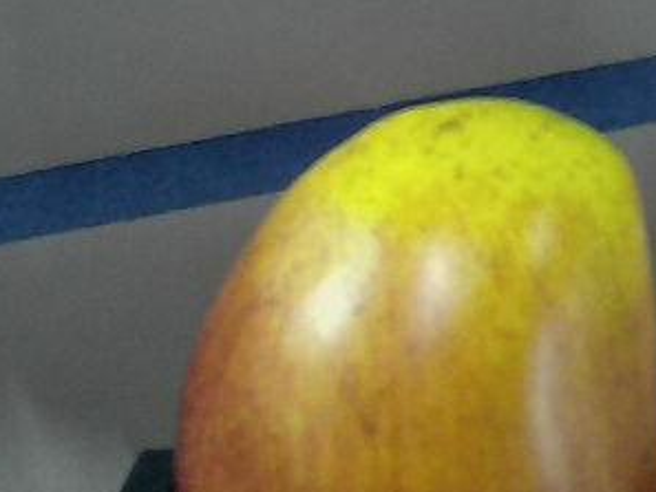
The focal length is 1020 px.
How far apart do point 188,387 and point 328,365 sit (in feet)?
0.085

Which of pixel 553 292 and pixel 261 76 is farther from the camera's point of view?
pixel 261 76

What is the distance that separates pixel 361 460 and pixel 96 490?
0.059 m

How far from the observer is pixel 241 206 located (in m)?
0.147

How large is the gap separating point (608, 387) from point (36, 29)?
0.293 feet

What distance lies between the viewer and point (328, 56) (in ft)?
0.470

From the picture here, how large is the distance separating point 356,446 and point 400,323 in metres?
0.014

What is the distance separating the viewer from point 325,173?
123 millimetres

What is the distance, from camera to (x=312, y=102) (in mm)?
145

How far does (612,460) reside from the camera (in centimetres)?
11.5

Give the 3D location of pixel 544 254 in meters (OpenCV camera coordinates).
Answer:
(0.024, 0.001, 0.112)

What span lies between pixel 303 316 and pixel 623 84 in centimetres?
6.3

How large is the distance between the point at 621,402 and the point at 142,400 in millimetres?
71

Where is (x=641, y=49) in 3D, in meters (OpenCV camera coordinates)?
(0.045, -0.028, 0.144)

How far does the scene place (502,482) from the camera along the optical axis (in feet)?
0.362

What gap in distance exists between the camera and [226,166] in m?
0.146

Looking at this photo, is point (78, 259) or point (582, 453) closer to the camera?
point (582, 453)

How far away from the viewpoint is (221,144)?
0.477 feet

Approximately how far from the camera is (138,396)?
153 millimetres

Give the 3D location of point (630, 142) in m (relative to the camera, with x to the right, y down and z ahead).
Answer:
(0.044, -0.015, 0.147)

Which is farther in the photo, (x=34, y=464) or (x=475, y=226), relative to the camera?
(x=34, y=464)
